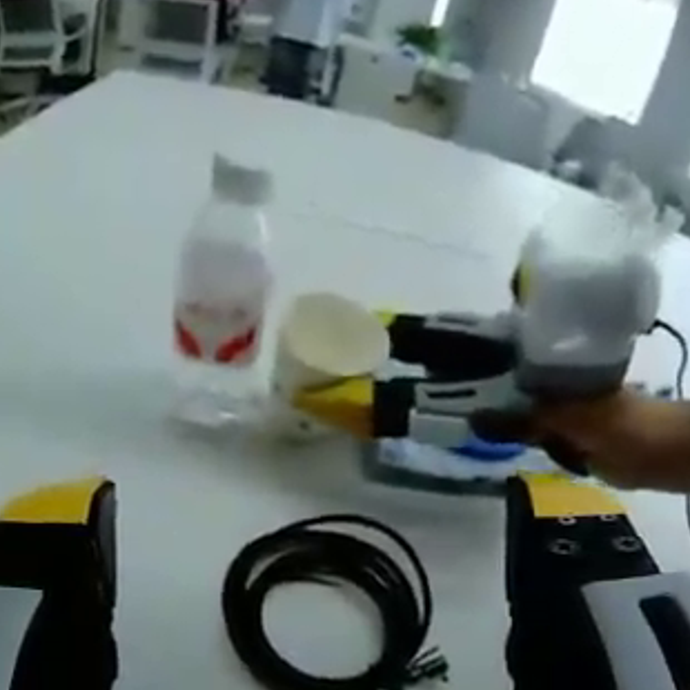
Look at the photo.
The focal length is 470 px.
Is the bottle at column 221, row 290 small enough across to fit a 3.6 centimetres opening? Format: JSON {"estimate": false}
